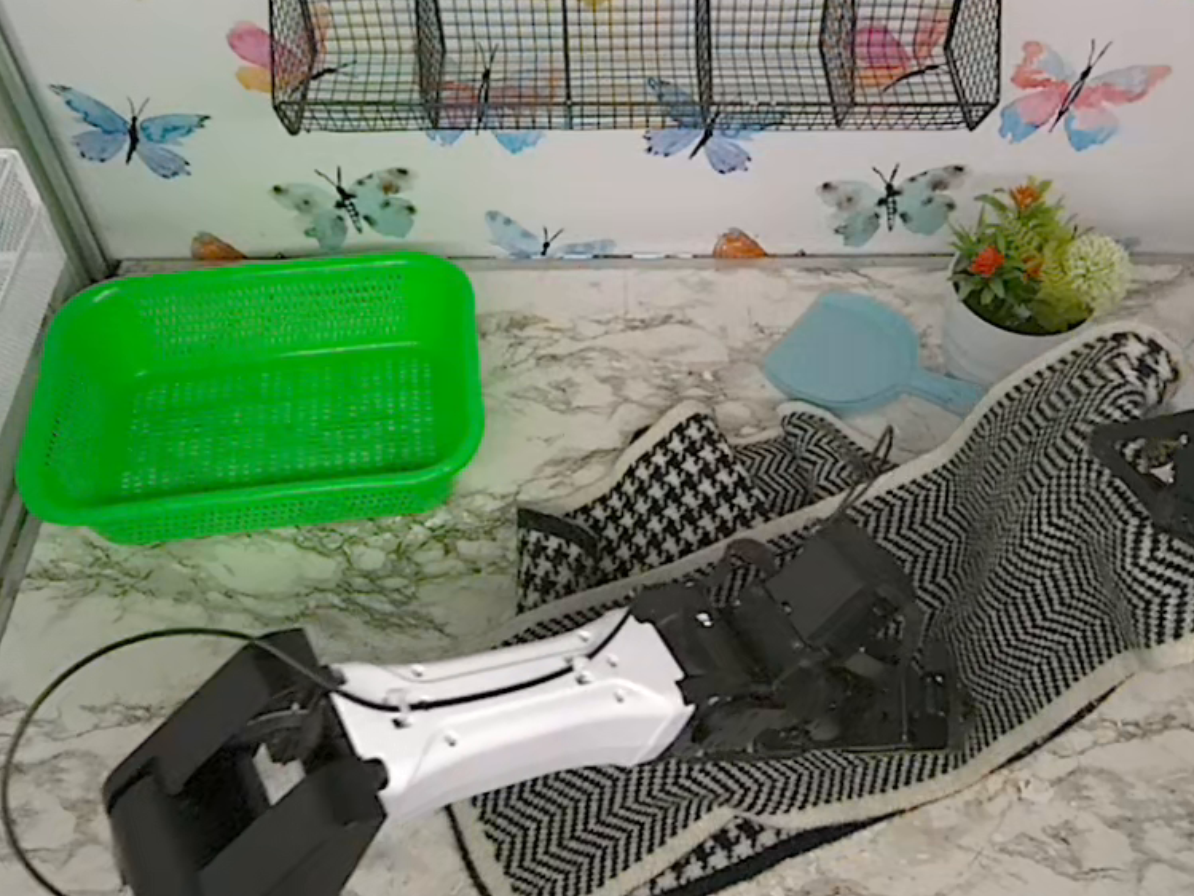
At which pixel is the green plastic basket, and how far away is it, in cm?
(180, 400), 112.3 cm
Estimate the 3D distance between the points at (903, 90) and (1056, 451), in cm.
44.0
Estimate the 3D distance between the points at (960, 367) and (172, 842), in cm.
81.3
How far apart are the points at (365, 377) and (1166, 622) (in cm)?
73.7
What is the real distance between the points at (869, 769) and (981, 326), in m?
0.387
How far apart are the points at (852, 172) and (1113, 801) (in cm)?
62.0
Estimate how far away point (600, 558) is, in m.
1.000
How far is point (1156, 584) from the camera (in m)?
0.649
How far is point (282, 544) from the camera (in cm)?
102.6
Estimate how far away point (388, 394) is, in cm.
112.6
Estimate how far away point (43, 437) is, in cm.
100.2
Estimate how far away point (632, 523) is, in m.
1.012
